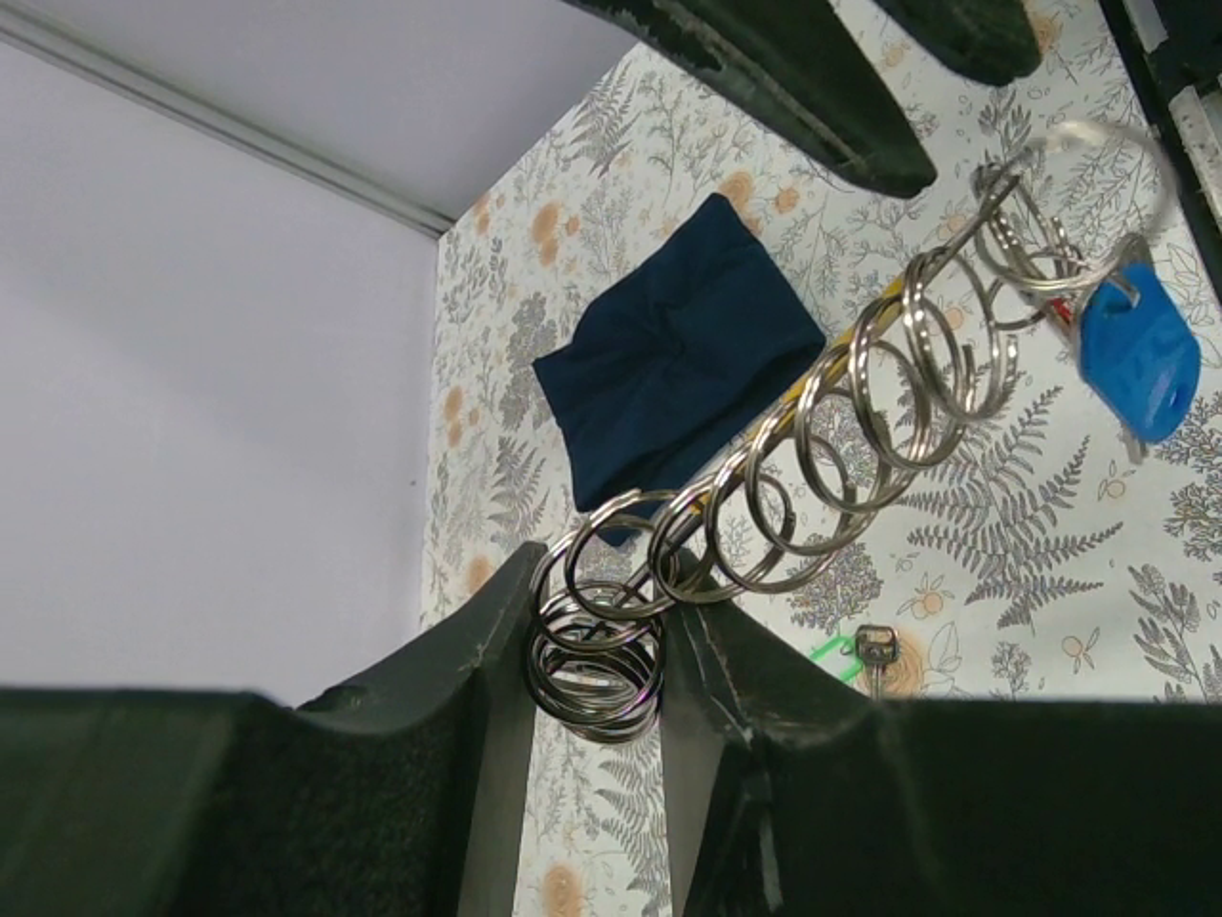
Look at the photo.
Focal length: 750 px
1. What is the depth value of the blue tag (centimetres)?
Approx. 14.4 centimeters.
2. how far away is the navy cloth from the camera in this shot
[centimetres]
Approx. 52.3 centimeters.
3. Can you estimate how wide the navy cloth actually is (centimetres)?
Approx. 20.9 centimeters.
